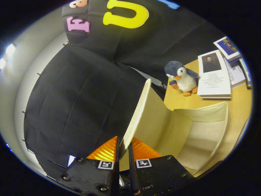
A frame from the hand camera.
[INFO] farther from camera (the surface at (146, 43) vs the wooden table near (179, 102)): the surface at (146, 43)
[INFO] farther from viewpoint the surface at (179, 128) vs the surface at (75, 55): the surface at (75, 55)
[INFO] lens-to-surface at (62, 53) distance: 82.2 cm
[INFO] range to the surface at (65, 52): 84.0 cm
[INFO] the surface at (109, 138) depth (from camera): 84.6 cm
